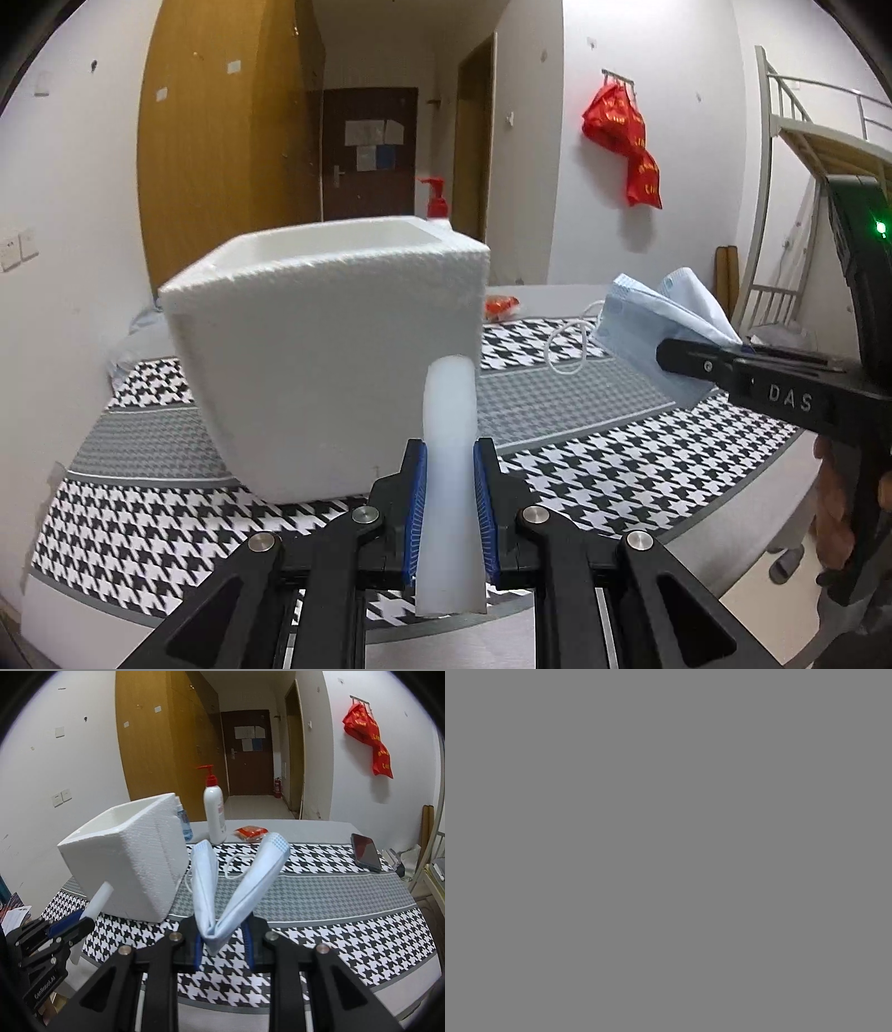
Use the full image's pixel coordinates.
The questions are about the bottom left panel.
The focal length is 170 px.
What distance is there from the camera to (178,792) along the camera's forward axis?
1.40 m

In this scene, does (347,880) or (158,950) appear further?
(347,880)

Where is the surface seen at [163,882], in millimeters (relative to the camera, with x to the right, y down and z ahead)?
(-91, 34, 249)

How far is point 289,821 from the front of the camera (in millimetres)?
517

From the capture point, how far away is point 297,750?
2.04 metres

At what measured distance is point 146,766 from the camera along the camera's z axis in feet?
4.20

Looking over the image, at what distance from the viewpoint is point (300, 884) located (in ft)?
0.95

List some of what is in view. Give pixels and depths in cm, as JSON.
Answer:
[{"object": "foam box", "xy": [125, 862], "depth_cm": 17.8}, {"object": "table", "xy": [347, 909], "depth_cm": 22.1}]

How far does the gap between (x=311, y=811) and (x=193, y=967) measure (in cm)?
192.0

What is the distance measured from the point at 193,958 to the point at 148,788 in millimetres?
1675

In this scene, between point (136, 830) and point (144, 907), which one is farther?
point (144, 907)

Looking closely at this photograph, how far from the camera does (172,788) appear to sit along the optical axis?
4.551ft

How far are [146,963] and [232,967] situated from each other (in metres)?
0.16

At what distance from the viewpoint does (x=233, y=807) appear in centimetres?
304.7

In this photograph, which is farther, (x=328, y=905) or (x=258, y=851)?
(x=328, y=905)

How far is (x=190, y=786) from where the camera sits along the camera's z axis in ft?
5.25

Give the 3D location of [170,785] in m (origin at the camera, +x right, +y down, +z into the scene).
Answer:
(-0.468, -0.668, 1.364)

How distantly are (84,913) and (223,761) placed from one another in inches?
144.89
